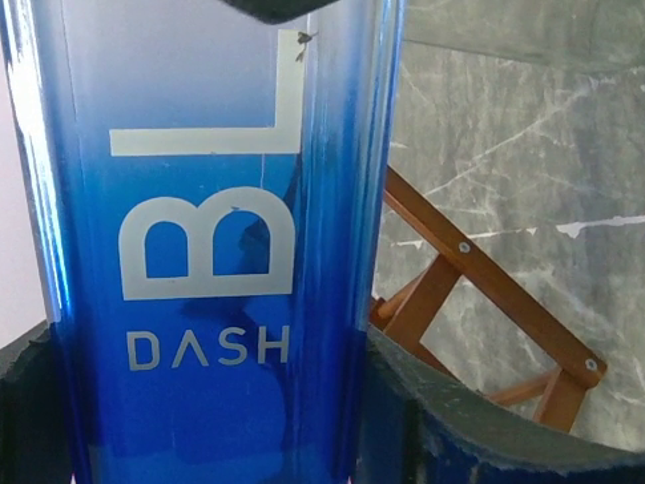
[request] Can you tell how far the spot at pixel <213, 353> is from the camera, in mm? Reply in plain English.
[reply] In this image, the depth of the spot at pixel <213, 353> is roughly 100mm.
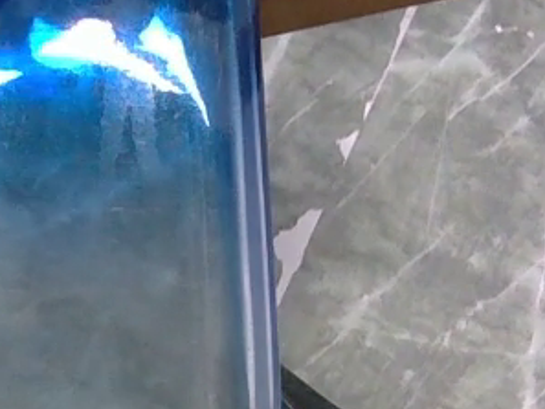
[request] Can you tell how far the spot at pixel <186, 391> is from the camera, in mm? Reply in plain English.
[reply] In this image, the depth of the spot at pixel <186, 391> is roughly 108mm.
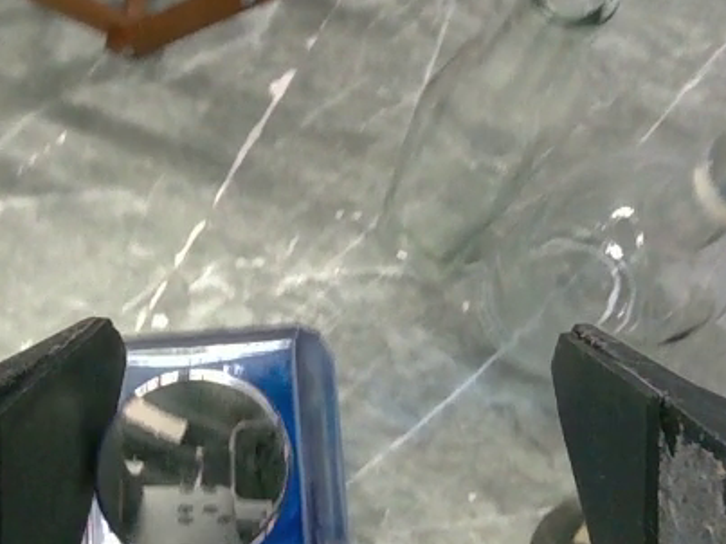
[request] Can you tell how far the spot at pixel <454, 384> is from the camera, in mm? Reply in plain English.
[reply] In this image, the depth of the spot at pixel <454, 384> is roughly 456mm.
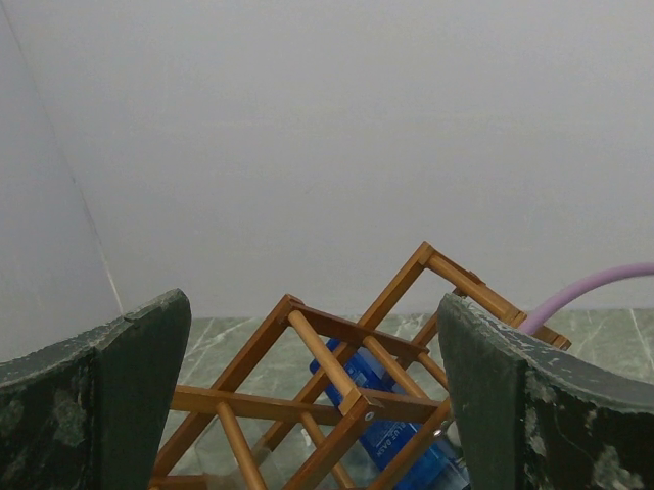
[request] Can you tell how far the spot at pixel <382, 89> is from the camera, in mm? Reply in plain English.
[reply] In this image, the depth of the spot at pixel <382, 89> is roughly 529mm.
